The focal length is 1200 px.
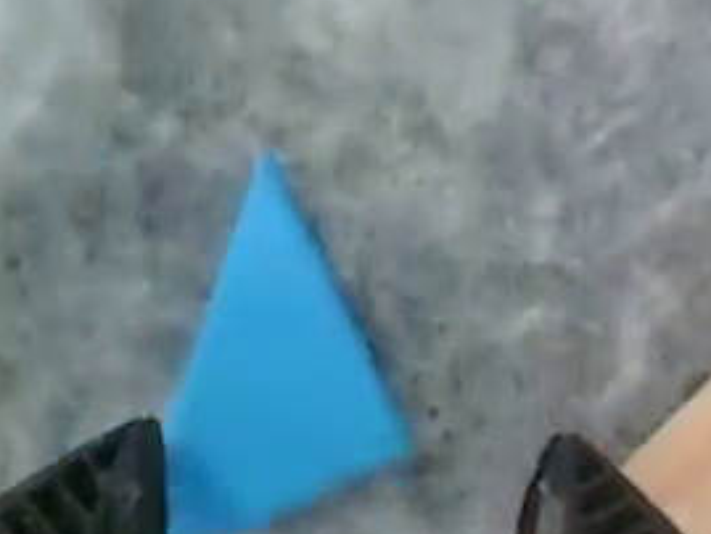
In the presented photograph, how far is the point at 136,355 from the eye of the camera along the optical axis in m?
0.147

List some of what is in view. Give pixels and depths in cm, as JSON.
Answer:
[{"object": "blue triangle", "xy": [276, 358], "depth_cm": 14.1}]

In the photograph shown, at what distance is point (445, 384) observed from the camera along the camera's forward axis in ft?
0.477

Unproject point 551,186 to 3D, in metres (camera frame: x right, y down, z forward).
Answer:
(0.022, -0.009, 0.141)

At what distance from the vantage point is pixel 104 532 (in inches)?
4.37

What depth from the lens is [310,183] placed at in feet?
0.465

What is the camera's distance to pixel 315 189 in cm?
14.2

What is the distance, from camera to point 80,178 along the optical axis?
14.4cm

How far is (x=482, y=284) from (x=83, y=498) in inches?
2.12

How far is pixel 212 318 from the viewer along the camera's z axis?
0.463 ft

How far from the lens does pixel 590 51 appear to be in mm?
138

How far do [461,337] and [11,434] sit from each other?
0.058 meters

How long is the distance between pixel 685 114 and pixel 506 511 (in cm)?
5.1

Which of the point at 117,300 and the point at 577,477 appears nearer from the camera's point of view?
the point at 577,477

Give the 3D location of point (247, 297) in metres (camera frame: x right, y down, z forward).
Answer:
(-0.013, 0.004, 0.140)
